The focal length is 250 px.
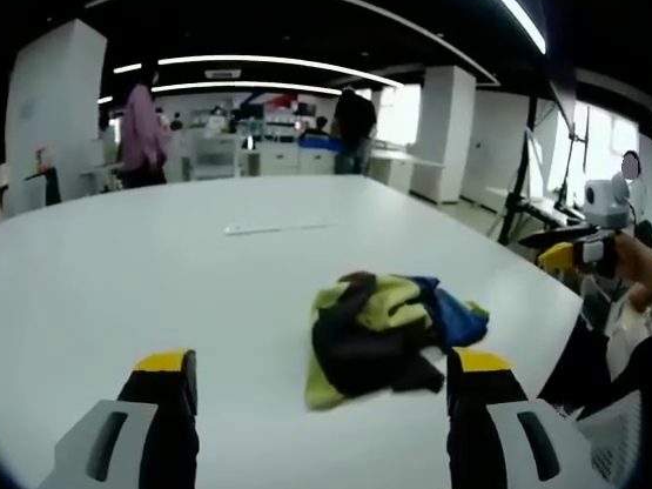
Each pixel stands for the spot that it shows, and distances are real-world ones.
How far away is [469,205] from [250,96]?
5.650m

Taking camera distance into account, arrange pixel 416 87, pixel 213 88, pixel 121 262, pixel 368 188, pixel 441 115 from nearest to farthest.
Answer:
pixel 121 262 < pixel 368 188 < pixel 441 115 < pixel 416 87 < pixel 213 88

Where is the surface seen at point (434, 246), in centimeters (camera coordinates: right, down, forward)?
(26.4, 0.4, 56.9)

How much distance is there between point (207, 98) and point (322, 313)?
22.061 feet

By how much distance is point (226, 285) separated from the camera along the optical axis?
363mm

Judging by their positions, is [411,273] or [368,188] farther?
[368,188]

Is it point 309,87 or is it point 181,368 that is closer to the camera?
point 181,368

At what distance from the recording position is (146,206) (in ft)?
2.128

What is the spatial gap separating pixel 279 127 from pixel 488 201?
186.58 inches

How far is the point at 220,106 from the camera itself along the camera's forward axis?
195.32 inches

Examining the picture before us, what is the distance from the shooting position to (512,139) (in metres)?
3.426

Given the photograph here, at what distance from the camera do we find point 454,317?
0.308 m

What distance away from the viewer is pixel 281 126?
203.73 inches

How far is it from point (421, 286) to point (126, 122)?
197.7 cm

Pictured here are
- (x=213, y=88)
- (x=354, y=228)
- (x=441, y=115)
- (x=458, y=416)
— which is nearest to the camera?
(x=458, y=416)

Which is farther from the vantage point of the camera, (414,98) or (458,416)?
(414,98)

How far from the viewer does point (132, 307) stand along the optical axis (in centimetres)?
27.5

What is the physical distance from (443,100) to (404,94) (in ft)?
4.390

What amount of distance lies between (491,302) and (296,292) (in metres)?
0.348

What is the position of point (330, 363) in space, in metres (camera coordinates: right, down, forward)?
(0.005, 0.111, 0.215)

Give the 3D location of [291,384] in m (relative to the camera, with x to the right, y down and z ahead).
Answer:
(-0.034, 0.143, 0.224)

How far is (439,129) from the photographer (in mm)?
3800

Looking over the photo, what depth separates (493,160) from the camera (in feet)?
12.755
